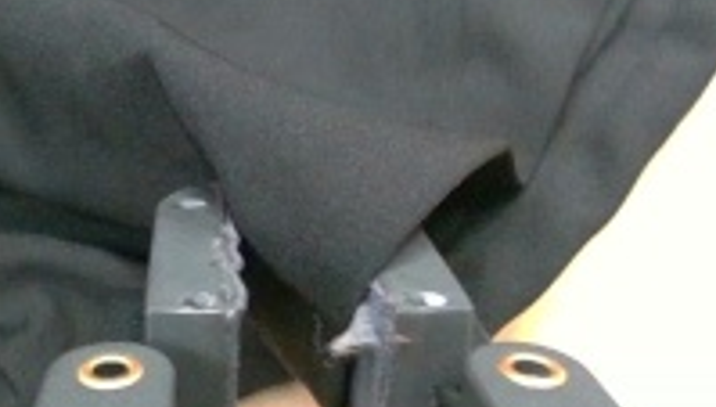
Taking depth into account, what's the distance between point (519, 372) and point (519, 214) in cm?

8.3 centimetres

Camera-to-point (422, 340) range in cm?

7.8 centimetres

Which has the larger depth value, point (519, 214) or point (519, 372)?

point (519, 214)

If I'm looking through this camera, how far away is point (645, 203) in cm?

16.8 centimetres

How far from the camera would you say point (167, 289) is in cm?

7.7 centimetres

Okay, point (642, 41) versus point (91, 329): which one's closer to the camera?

point (91, 329)

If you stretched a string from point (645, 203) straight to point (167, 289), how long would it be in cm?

11.8 centimetres

